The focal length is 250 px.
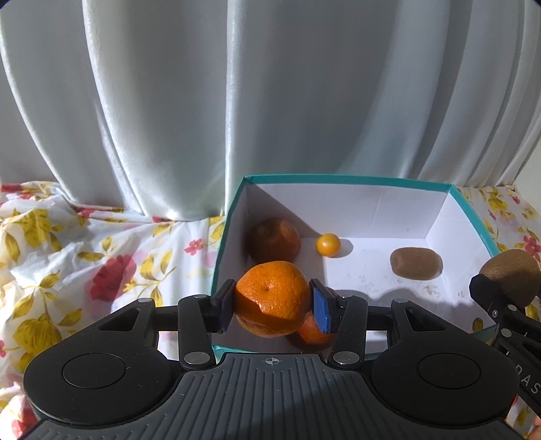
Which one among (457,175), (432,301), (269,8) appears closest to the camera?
(269,8)

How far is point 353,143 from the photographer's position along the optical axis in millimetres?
358

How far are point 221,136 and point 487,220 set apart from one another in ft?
1.692

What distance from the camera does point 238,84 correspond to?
0.802ft

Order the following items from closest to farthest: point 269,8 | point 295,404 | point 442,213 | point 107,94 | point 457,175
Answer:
point 295,404, point 269,8, point 107,94, point 442,213, point 457,175

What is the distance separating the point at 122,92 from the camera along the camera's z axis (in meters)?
0.226

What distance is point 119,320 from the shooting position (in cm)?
7.6

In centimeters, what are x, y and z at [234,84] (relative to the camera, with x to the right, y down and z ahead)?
(-3.9, -15.1, 24.4)

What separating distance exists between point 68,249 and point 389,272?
0.470 m

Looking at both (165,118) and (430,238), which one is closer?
(165,118)

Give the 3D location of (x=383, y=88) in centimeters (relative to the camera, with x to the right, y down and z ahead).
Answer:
(15.9, -18.9, 29.2)

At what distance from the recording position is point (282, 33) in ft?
0.715

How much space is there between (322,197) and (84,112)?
0.354 m

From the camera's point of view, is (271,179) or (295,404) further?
(271,179)

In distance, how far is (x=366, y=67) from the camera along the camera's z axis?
270mm

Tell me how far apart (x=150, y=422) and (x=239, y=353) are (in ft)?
0.106

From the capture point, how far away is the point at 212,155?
32.9cm

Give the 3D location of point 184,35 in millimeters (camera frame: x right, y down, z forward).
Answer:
(-95, -207, 210)

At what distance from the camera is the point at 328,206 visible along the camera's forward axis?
32.4 cm

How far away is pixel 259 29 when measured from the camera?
0.206m

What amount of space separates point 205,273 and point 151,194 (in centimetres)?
14.6

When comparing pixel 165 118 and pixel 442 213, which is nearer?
pixel 165 118

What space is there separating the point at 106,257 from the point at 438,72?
0.561 metres
